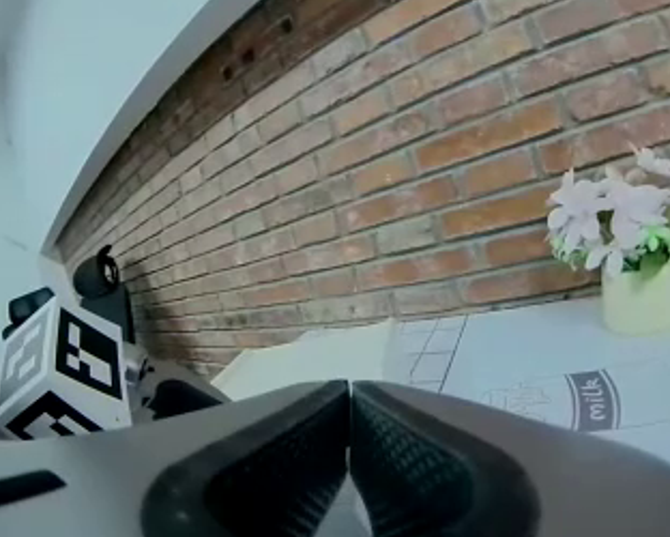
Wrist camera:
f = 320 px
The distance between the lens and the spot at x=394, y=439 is 8.8 cm.
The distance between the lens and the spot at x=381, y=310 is 64.2 cm.
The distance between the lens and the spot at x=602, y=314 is 36.4 cm.
